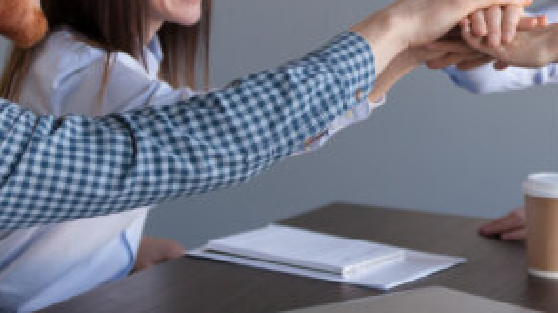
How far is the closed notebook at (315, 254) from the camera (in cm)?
185.5
